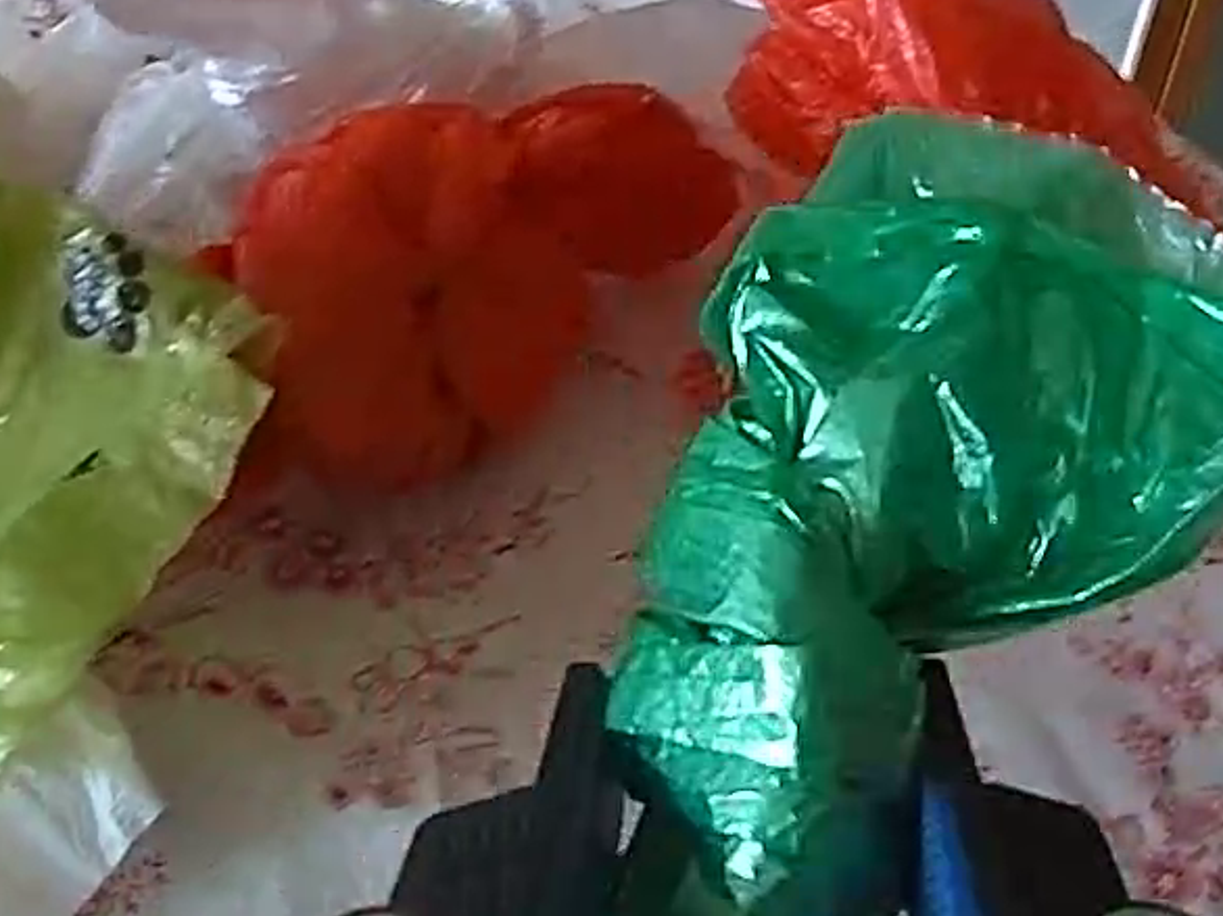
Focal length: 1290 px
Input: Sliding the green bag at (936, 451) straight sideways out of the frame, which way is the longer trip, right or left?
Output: left
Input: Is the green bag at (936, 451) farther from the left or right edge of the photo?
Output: left
